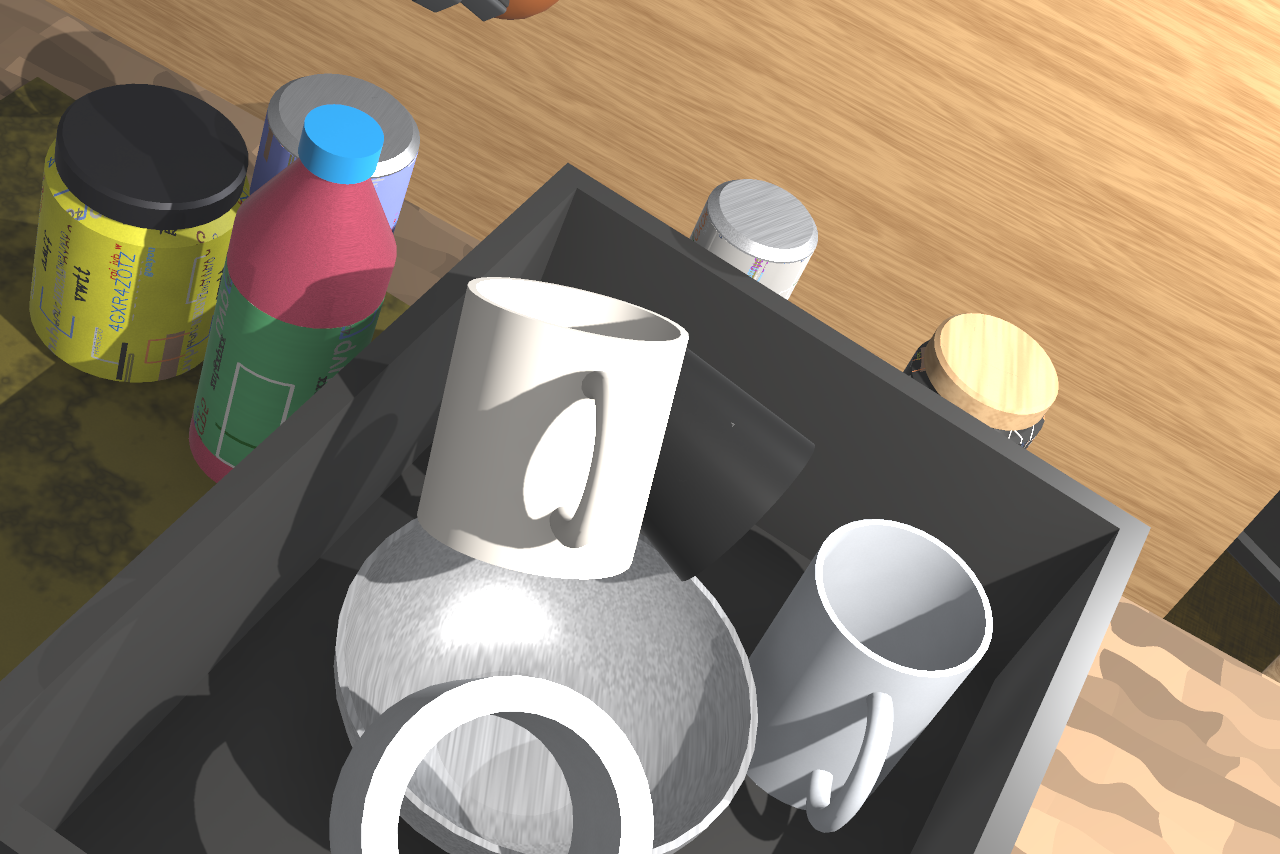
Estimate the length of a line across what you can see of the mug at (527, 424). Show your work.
Physical span ≈ 8.0 cm
Endpoints: (441, 403), (657, 457)
Span in pixels = √((657 - 441)² + (457 - 403)²) = 223 px
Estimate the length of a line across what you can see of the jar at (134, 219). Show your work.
Physical span ≈ 12.8 cm
Endpoints: (92, 374), (171, 89)
Span in pixels = √((171 - 92)² + (374 - 89)²) = 296 px
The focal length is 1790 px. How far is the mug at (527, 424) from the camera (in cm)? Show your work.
Distance from the camera = focal length · physical span / span in pixels = 1790 · 8.0 / 223 = 64.2 cm
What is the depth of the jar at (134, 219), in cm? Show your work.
Distance from the camera = focal length · physical span / span in pixels = 1790 · 12.8 / 296 = 77.4 cm
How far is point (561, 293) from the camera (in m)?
0.69
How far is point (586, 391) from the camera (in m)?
0.61
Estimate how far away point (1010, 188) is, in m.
1.18
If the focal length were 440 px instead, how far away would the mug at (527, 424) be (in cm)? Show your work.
Distance from the camera = focal length · physical span / span in pixels = 440 · 8.0 / 223 = 15.8 cm
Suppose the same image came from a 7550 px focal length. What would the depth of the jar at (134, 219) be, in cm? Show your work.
Distance from the camera = focal length · physical span / span in pixels = 7550 · 12.8 / 296 = 326.5 cm
